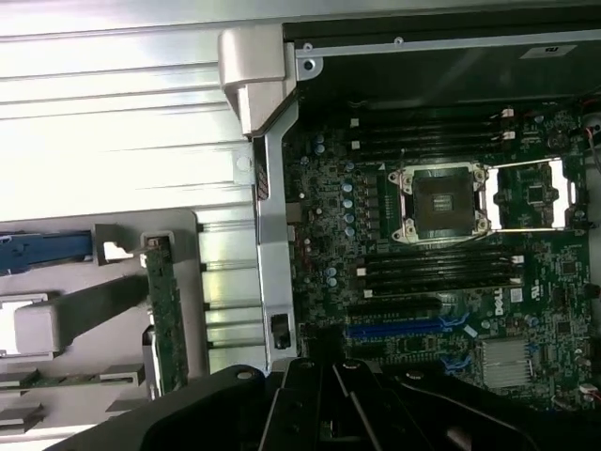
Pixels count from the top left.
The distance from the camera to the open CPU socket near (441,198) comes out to 35.0cm.
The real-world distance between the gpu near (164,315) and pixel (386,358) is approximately 20.9cm.
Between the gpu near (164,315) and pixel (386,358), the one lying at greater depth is pixel (386,358).
